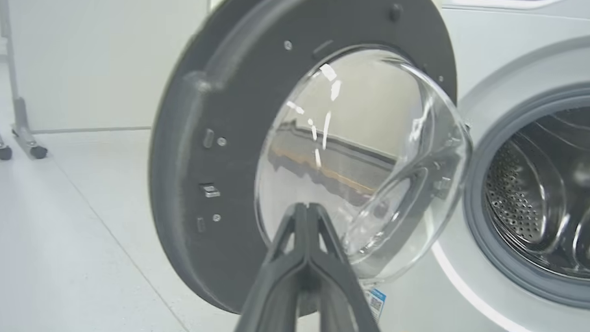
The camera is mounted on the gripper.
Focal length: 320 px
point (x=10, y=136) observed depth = 1.494 metres
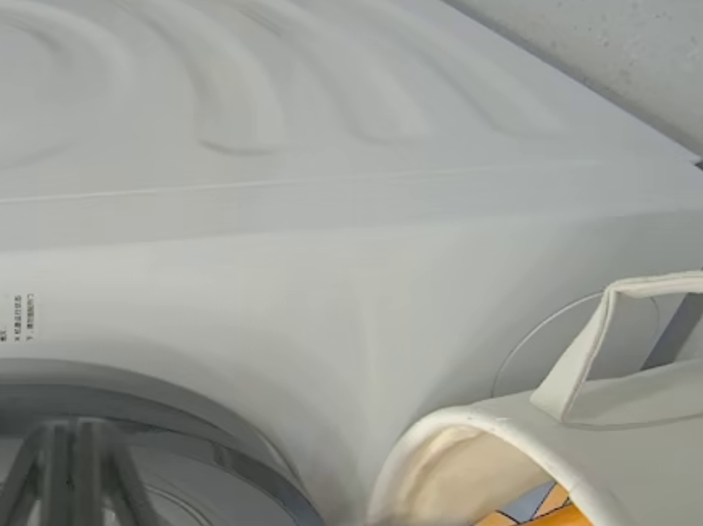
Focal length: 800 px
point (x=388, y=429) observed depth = 0.549 metres
